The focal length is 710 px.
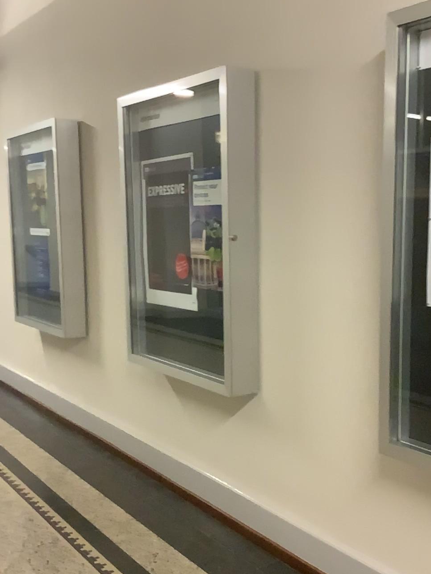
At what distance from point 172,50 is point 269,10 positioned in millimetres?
861

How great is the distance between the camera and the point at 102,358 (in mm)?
4784

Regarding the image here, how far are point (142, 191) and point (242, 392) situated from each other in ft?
4.48

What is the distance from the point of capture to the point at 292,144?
120 inches

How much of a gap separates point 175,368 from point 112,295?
3.21 ft

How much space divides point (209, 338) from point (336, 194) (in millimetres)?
1153

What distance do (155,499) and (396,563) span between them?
165 centimetres

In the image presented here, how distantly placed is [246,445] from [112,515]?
83cm

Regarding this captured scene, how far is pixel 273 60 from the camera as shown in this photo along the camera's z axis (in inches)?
122

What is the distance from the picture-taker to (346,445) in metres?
2.86

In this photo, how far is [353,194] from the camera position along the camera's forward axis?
274 centimetres

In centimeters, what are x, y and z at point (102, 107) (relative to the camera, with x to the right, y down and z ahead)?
(-70, -112, 452)

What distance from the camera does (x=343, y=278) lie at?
282 centimetres

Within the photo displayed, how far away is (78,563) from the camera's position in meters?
3.20

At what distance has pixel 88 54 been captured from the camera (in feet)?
15.4

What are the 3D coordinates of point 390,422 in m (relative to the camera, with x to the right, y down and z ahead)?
(0.64, 0.50, 2.60)

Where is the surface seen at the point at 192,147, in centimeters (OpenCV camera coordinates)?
(-11, -69, 357)

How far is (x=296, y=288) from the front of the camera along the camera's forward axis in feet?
10.1
